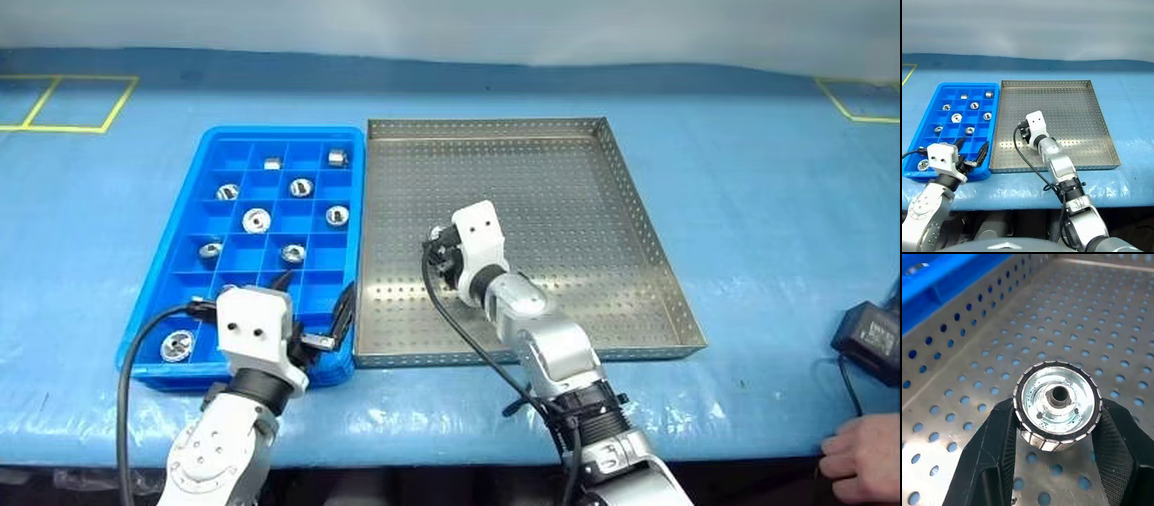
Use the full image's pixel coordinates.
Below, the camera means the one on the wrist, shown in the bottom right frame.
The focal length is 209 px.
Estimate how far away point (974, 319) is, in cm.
18.2
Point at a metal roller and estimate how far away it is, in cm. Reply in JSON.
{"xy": [1058, 398], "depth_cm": 9.1}
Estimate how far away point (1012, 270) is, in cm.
20.7
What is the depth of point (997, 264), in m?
0.186
